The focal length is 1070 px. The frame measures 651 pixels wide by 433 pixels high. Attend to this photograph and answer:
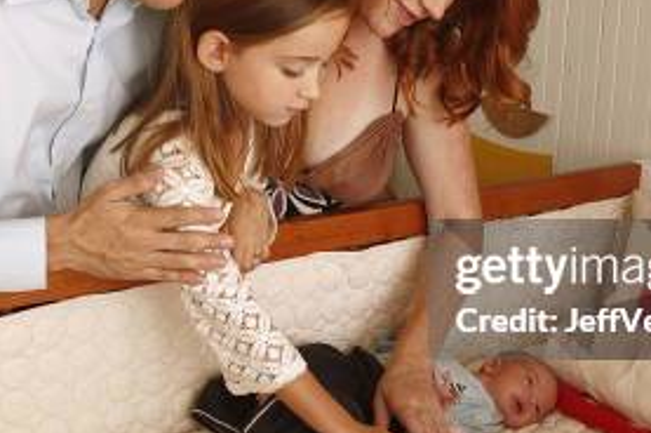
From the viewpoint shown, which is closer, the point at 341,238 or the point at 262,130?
the point at 262,130

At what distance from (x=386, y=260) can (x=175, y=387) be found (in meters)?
0.44

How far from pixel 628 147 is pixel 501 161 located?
0.38 m

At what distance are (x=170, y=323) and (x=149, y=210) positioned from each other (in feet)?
1.32

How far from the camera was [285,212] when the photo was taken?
185 cm

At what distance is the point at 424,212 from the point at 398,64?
0.29m

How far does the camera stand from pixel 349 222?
6.19 feet

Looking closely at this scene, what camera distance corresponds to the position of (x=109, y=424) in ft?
5.72

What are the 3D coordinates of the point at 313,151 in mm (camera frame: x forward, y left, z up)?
(1852, 21, 112)

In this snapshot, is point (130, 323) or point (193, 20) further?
point (130, 323)

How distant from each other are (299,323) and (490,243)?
1.35 ft

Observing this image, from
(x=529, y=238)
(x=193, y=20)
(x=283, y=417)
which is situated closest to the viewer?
(x=193, y=20)

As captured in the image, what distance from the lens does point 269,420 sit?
5.50ft

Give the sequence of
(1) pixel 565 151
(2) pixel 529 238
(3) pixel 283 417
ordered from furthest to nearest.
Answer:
1. (1) pixel 565 151
2. (2) pixel 529 238
3. (3) pixel 283 417

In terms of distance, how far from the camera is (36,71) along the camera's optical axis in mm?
1405

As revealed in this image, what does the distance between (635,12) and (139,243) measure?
4.51ft

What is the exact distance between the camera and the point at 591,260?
89.4 inches

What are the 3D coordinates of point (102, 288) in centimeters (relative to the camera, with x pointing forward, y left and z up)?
(165, 34, -11)

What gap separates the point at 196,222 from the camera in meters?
1.40

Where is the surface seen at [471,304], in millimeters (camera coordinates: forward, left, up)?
(2073, -277, -166)

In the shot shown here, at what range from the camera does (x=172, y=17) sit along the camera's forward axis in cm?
145

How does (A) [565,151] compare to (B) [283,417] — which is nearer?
(B) [283,417]

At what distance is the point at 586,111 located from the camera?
2.46m
